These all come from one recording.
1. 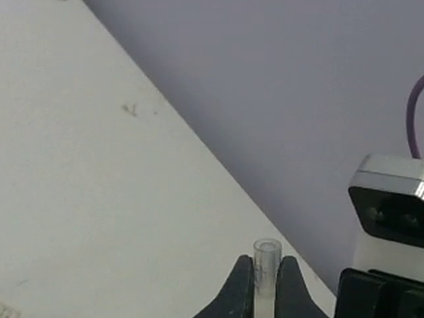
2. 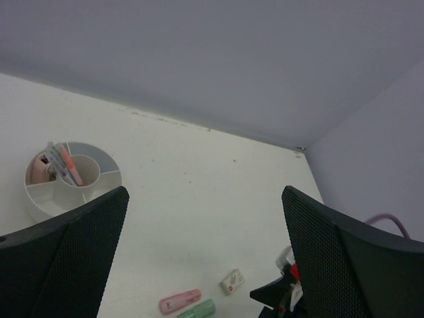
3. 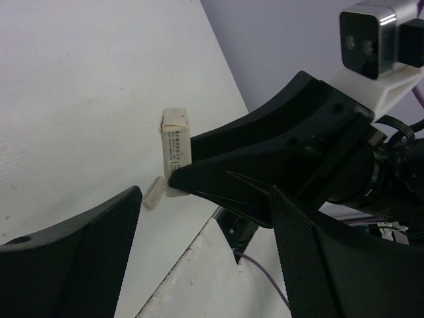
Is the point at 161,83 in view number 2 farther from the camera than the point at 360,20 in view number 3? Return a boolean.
True
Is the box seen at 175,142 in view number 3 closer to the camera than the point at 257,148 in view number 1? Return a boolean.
True
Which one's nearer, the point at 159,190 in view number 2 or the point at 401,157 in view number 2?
The point at 159,190 in view number 2
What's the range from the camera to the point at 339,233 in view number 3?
Roughly 8.4cm
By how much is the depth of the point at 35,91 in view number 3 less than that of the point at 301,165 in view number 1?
50.0cm
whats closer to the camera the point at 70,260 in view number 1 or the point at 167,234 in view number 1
The point at 70,260 in view number 1
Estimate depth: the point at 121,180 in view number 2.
Roughly 47.1cm
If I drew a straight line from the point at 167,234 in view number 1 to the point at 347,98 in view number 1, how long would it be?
Roughly 32.6cm
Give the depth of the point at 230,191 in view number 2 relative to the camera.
Roughly 72.4cm
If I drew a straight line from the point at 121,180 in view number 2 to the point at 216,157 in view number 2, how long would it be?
Roughly 34.9cm
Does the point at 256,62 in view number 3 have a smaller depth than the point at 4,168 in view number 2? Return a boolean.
False
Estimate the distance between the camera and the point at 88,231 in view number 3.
Roughly 9.0cm
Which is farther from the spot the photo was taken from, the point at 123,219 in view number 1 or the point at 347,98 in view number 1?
The point at 347,98 in view number 1
